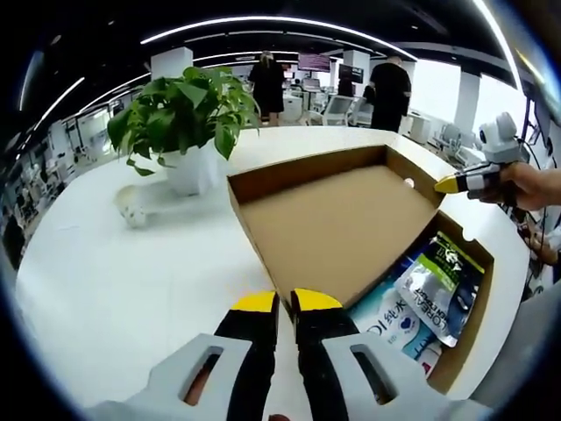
From this vantage point, how far off is the soft packets @ (437, 285)? Answer in meters. Answer in a sentence. -> The depth at the soft packets @ (437, 285) is 0.159 m.
The plant @ (180, 110) is how far from the camera? Answer in meters. Answer in a sentence. -> The z-distance from the camera to the plant @ (180, 110) is 0.261 m.
Which is the more faraway one, the point at (269, 60) or the point at (387, 156)? Answer in a sentence. -> Of the point at (269, 60) and the point at (387, 156), the one sitting further away is the point at (269, 60).
How far is the point at (149, 282) from me, looking through this camera? Answer in meters. Answer in a sentence. -> Along the camera's viewing axis, the point at (149, 282) is 0.227 m out.
Of the point at (432, 237) and the point at (336, 53), which is a longer way from the camera? Answer in a sentence. -> Between the point at (336, 53) and the point at (432, 237), the one that lies farther from the camera is the point at (336, 53).
I need the actual distance from the soft packets @ (437, 285) to the plant @ (180, 110), not the on-screen one. Answer in meters. Answer in a sentence. -> The real-world distance between the soft packets @ (437, 285) and the plant @ (180, 110) is approximately 0.482 m.
